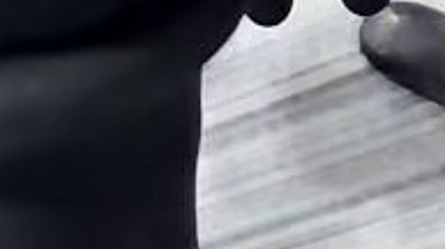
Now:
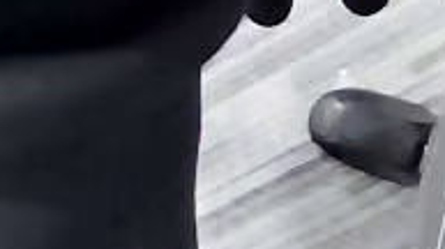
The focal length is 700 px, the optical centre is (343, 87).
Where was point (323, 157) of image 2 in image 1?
[367, 73]
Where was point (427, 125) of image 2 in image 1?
out of view
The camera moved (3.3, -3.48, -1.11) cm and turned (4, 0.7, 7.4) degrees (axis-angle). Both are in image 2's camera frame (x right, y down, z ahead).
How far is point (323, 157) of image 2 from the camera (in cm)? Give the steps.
In image 1: (367, 73)
Lens distortion: small
Corrected for the turn = (367, 73) rotated by (-4, -0.7, -7.4) degrees = (360, 119)
Disparity in y = 119 - 157 = -38 px
Pixels from centre = 119 - 87 = 32 px
Depth = (focal length × move down - pixels from centre × move ahead) / disparity = (700 × (-3.48) - 32 × (-1.11)) / (-38) = (-2436 - (-35.52)) / (-38) = -2400.48 / (-38) = 63.2 cm
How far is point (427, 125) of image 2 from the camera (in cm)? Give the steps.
In image 1: out of view, so can't triangulate
Depth by eye ≈ 58.5 cm
